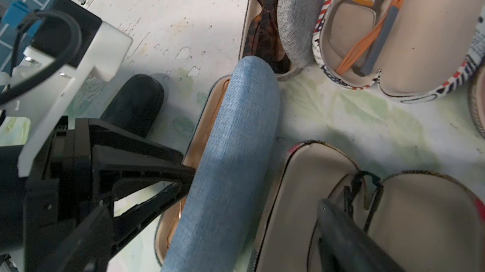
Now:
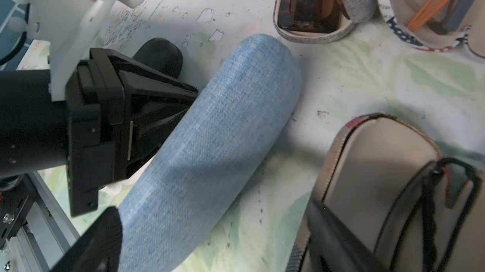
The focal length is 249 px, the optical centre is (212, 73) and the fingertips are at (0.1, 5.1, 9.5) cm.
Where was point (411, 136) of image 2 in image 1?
[337, 155]
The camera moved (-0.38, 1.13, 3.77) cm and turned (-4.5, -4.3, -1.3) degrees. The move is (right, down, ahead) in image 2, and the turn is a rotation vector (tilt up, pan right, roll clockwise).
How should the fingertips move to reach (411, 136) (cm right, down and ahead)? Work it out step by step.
Same point in image 1: (337, 155)
Lens distortion: small
Corrected for the turn = (337, 155) rotated by (4.5, 4.3, 1.3) degrees = (356, 140)
Shift in x = 356 - 411 = -55 px
Pixels from centre = 356 - 212 = 144 px
Depth = (focal length · move right - pixels from centre · move ahead) / shift = (249 · (-0.38) - 144 · 3.77) / (-55) = (-94.62 - 542.88) / (-55) = -637.5 / (-55) = 11.6 cm
Right of the camera ≈ 9.3 cm
Down from the camera ≈ 2.7 cm
Offset = (right, down, depth) - fingertips = (9.3, 2.7, 11.6) - (0.1, 5.1, 9.5) = (9.2, -2.4, 2.1) cm
Between the fingers? no
